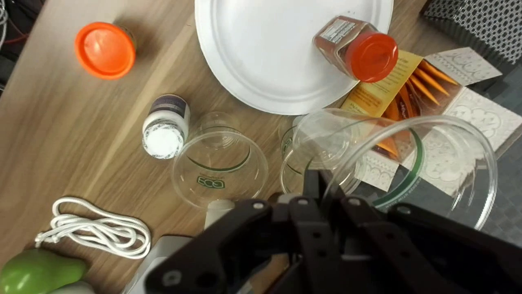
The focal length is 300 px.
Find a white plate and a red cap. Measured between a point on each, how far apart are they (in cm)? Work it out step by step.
White plate: pixel (269, 65), depth: about 36.1 cm
Red cap: pixel (372, 52), depth: about 26.3 cm
Offset across the image: about 9.0 cm
Depth offset = 36.1 - 26.3 = 9.8 cm
Distance = sqrt(offset across the image^2 + depth offset^2) = sqrt(9.0^2 + 9.8^2) = 13.3 cm
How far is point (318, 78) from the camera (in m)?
0.376
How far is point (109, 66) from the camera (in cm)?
28.6
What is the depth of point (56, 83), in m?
0.334
